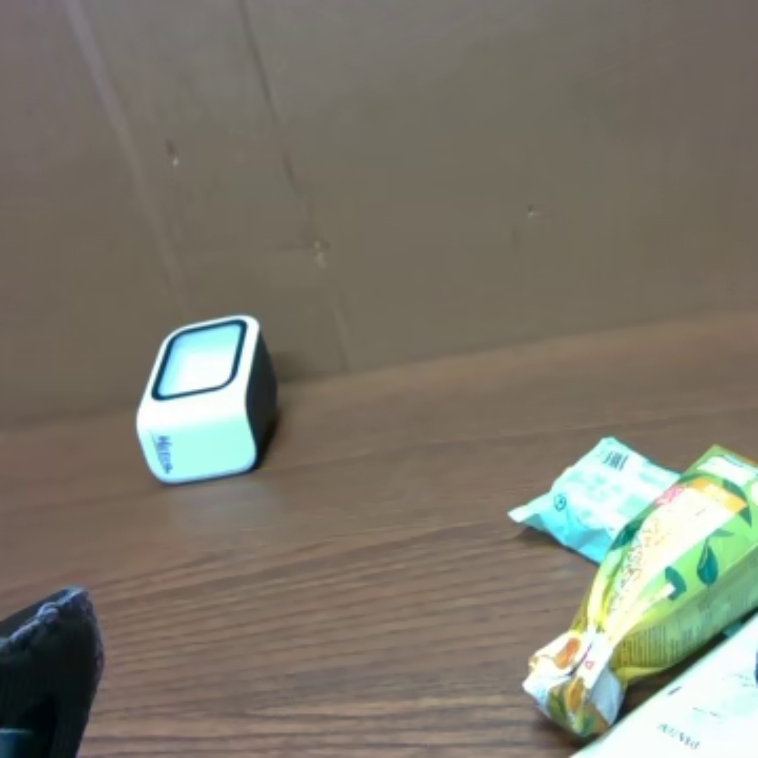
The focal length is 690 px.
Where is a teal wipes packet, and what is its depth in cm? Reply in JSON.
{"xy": [611, 483], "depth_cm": 37.8}
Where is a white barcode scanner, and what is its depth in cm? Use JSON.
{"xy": [209, 401], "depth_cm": 52.1}
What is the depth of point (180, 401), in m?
0.53
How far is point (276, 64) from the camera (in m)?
0.56
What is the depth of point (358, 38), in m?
0.55
